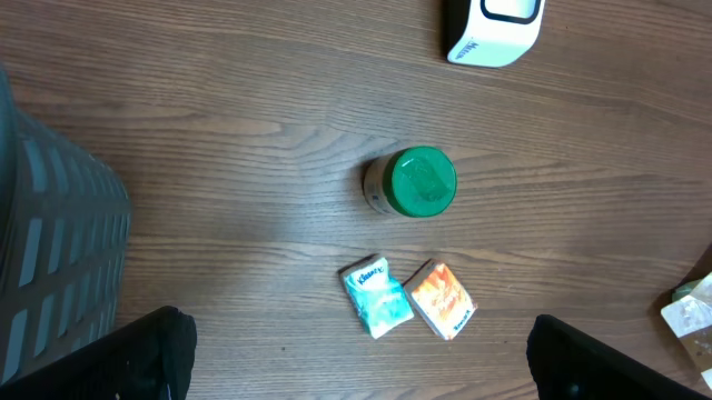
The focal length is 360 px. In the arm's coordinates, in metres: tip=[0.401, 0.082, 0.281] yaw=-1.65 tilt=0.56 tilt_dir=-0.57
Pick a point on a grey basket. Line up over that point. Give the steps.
Grey basket: at (65, 205)
Spot straight below the gripper: (275, 239)
Error right in the picture ≈ -0.112 m
Error up in the picture ≈ 0.032 m
Picture right, in the arm's axes = (cos(yaw), sin(yaw)) = (cos(-1.65), sin(-1.65)) = (-0.079, -0.997)
Picture up, in the arm's axes = (-sin(yaw), cos(yaw)) = (0.997, -0.079)
Move = error right × picture right + error up × picture up = -0.112 × (-0.079, -0.997) + 0.032 × (0.997, -0.079) = (0.041, 0.109) m
New position = tip + move = (0.401, 0.082) + (0.041, 0.109) = (0.442, 0.191) m
Distance to move = √(0.041² + 0.109²) = 0.116 m
Lined up already (within 0.02 m)? 0.116 ≥ 0.02, so no
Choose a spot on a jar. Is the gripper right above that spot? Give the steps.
Jar: at (412, 177)
Spot straight below the gripper: (275, 239)
Error right in the picture ≈ 0.112 m
Error up in the picture ≈ 0.062 m
Picture right, in the arm's axes = (cos(yaw), sin(yaw)) = (cos(-1.65), sin(-1.65)) = (-0.079, -0.997)
Picture up, in the arm's axes = (-sin(yaw), cos(yaw)) = (0.997, -0.079)
Move = error right × picture right + error up × picture up = 0.112 × (-0.079, -0.997) + 0.062 × (0.997, -0.079) = (0.053, -0.117) m
New position = tip + move = (0.401, 0.082) + (0.053, -0.117) = (0.454, -0.035) m
Distance to move = √(0.053² + (-0.117)²) = 0.128 m
Lined up (within 0.02 m)? 0.128 ≥ 0.02, so no
